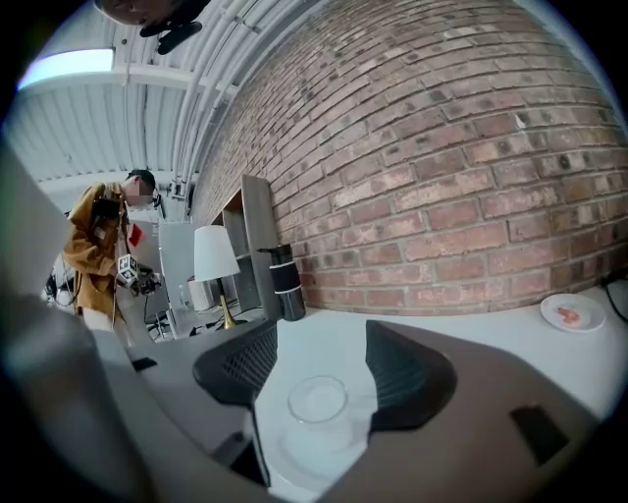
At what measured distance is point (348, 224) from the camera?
405 mm

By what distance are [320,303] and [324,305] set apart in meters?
0.018

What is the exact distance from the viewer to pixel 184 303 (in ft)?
2.591

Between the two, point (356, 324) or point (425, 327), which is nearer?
point (425, 327)

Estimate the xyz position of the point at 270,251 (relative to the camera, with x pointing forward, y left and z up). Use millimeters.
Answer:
(456, 146, -6)

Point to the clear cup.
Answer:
[317,401]

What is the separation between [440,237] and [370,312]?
10.48 inches

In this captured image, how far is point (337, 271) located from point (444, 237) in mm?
297

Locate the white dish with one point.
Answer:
[304,458]

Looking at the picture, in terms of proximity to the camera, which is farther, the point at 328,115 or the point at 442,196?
the point at 328,115

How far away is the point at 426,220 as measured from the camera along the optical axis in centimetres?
27.8

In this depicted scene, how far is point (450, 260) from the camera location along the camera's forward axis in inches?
9.97

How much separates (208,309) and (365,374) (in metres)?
0.945

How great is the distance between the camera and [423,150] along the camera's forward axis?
25.3 cm

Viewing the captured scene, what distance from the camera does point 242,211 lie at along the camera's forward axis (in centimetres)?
75.6

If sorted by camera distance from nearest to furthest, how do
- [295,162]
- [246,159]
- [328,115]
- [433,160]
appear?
[433,160] < [328,115] < [295,162] < [246,159]

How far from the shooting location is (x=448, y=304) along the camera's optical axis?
258mm

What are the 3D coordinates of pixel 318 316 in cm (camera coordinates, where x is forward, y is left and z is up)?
(45.2, -0.5, -21.3)

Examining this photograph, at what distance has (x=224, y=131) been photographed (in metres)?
1.062
